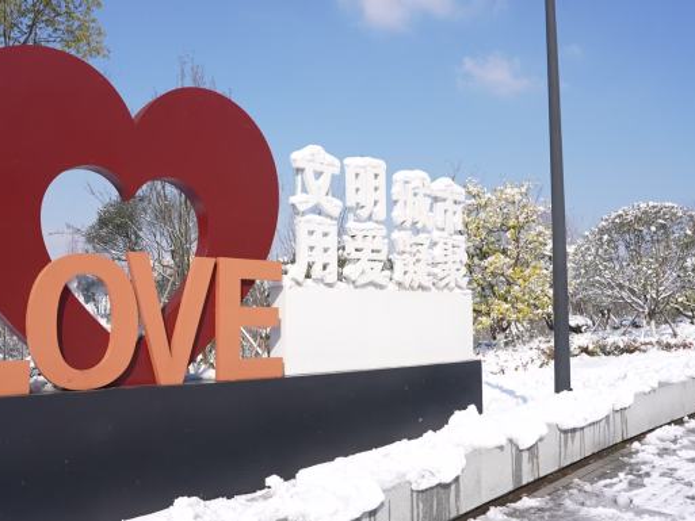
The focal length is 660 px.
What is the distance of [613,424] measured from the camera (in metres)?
9.02

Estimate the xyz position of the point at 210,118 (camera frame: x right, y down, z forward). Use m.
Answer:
(-1.32, -1.37, 6.34)

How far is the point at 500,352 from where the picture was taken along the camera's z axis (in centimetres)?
2553

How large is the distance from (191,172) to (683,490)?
5.90 metres

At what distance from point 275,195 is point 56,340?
281cm

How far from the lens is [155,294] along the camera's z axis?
5548 mm

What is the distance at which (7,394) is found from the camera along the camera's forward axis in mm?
4586

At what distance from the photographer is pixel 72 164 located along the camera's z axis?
5.30 metres

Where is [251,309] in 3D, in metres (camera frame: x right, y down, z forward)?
(-0.92, 0.47, 6.31)

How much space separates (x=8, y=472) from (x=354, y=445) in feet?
12.0

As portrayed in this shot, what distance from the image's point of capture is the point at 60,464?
4732 mm

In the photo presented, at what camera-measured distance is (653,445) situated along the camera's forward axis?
9.26 m

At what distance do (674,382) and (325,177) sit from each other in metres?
7.20

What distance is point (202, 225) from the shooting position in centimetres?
628

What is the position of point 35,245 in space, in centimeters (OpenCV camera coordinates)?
(-244, -12, 507)

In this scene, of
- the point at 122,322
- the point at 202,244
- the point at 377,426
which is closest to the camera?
the point at 122,322

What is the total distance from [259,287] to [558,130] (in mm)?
10108

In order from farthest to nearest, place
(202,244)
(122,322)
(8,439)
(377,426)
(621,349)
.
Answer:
(621,349) > (377,426) > (202,244) > (122,322) > (8,439)

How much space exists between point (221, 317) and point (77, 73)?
242 centimetres

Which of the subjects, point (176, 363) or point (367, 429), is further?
point (367, 429)

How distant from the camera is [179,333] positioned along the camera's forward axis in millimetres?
5733

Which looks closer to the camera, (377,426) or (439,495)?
(439,495)

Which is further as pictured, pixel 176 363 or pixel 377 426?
pixel 377 426
